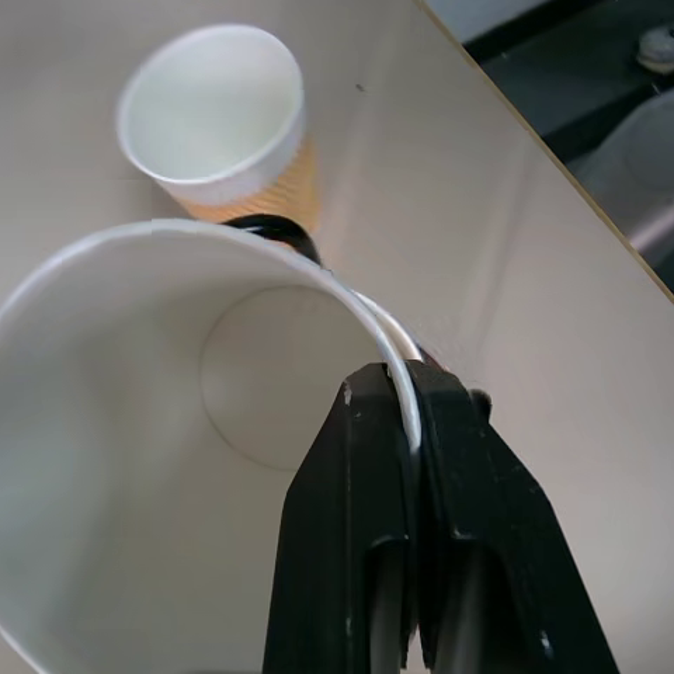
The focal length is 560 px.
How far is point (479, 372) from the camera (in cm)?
24.1
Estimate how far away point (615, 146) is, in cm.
41.2
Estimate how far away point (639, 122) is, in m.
0.397
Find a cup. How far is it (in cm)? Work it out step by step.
Pixel: (198, 115)
Edge pixels: (117, 127), (305, 127)
Apparent span = 305 - 117 = 188 px
Actual span ≈ 7.2 cm
Depth = focal length × actual span / apparent span = 560 × 7.2 / 188 = 21.4 cm
